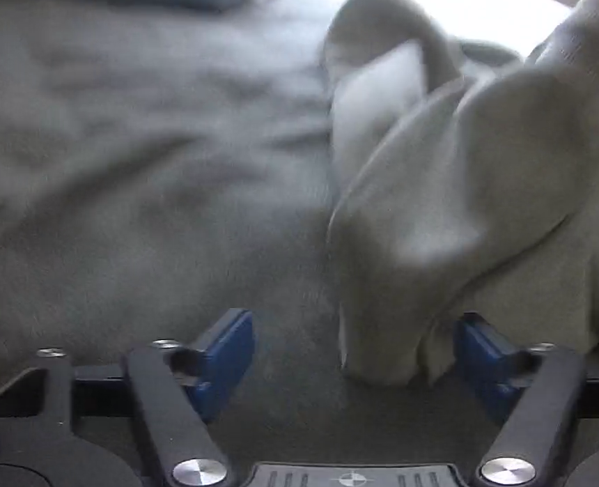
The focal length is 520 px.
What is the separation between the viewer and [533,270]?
0.481 feet

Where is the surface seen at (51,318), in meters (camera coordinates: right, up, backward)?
(-0.087, -0.027, -0.168)

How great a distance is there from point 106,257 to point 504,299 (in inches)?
5.65

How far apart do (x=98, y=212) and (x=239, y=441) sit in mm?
112

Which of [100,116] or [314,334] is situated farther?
[100,116]

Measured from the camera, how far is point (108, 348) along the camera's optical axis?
167 mm

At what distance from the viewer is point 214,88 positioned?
0.319 m

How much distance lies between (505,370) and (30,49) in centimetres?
33.6

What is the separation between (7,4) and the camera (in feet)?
1.150

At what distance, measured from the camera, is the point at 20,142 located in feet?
0.748

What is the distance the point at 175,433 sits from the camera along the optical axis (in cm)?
7.6

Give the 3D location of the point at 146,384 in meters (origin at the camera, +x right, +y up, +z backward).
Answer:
(-0.028, -0.025, -0.090)

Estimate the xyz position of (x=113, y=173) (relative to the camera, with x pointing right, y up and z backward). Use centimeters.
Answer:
(-8.6, 3.0, -22.9)

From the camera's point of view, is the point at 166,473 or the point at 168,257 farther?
the point at 168,257

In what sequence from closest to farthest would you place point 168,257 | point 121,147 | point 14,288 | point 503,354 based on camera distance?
point 503,354, point 14,288, point 168,257, point 121,147

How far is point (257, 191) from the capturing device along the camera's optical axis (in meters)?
0.245

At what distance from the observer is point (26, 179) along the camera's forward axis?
0.691ft

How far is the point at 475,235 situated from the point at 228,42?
12.20 inches

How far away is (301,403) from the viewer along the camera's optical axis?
6.70 inches

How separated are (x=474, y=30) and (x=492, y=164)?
0.631 meters

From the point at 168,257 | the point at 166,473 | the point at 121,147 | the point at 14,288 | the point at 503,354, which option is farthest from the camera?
the point at 121,147

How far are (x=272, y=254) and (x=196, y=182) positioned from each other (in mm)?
53

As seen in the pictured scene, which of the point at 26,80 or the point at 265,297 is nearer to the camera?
the point at 265,297
